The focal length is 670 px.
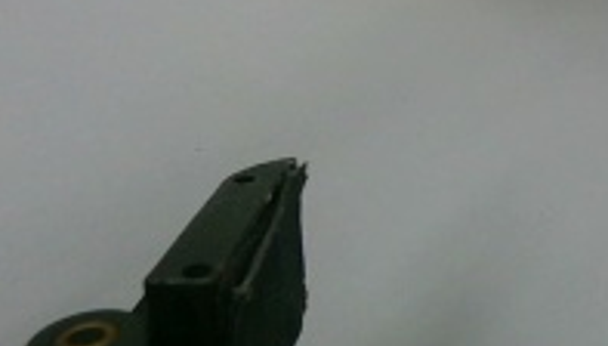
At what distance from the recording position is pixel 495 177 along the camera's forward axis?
17.5 centimetres

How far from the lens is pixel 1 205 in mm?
175

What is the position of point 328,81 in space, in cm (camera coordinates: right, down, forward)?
(0.8, -2.6, 19.5)

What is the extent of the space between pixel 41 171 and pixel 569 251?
0.439ft

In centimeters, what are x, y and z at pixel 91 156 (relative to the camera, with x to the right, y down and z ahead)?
(-5.2, -0.4, 18.2)

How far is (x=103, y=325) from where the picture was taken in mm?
73

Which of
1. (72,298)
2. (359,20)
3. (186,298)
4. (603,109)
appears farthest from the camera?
(359,20)

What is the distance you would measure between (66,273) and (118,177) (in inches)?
1.05

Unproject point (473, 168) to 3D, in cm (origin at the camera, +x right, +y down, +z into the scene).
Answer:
(4.6, -0.1, 17.7)

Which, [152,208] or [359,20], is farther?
[359,20]

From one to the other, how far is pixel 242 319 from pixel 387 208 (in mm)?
102

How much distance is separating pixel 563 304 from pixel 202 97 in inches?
4.35

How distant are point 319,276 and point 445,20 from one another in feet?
0.313

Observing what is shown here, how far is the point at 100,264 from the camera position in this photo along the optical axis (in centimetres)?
16.6

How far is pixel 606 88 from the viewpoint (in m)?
0.192

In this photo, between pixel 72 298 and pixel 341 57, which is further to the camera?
pixel 341 57

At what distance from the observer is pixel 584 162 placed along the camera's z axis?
7.00 inches

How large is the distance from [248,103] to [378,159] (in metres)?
0.040

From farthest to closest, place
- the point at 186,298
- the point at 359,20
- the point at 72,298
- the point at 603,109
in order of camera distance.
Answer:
1. the point at 359,20
2. the point at 603,109
3. the point at 72,298
4. the point at 186,298

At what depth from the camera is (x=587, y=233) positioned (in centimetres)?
16.6

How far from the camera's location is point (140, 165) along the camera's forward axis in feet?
0.592

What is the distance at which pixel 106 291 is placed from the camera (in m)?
0.162

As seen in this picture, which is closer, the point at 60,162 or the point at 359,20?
the point at 60,162
